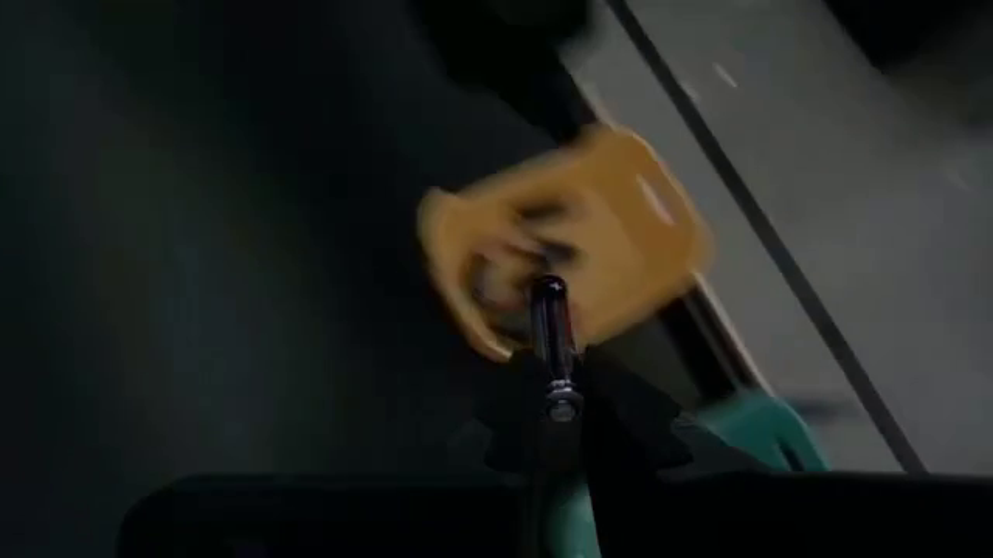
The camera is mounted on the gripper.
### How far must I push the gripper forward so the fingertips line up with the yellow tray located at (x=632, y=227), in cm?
About 23.6 centimeters.

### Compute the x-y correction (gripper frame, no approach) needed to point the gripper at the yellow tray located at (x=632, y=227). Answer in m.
Right by 0.077 meters / down by 0.030 meters.

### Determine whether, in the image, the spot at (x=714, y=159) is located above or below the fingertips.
Above.

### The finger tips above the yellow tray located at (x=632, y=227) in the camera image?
No.

